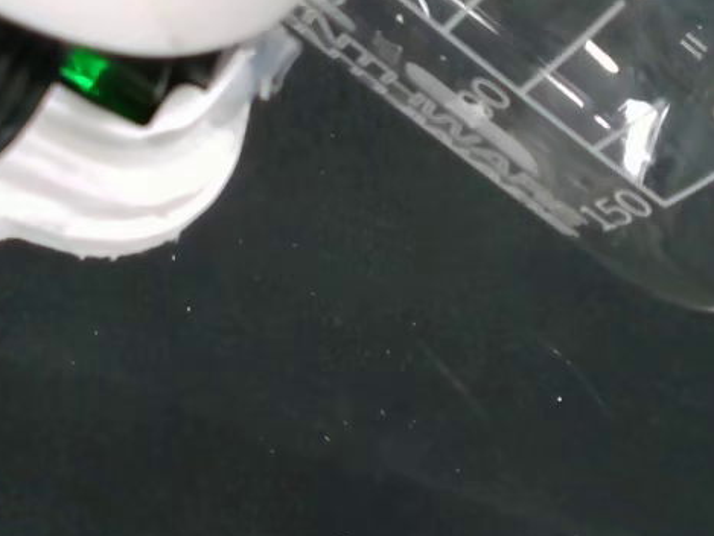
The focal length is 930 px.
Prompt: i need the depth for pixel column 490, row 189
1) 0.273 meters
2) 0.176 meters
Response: 1

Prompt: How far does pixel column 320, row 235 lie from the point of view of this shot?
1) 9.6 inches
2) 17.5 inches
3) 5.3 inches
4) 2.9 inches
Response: 1

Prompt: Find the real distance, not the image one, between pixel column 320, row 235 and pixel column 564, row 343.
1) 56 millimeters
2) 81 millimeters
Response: 2

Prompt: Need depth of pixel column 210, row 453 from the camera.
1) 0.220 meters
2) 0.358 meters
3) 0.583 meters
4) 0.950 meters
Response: 1

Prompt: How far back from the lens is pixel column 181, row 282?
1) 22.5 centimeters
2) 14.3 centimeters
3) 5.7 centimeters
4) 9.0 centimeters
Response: 1

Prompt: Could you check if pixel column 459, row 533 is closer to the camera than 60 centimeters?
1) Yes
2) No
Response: 1

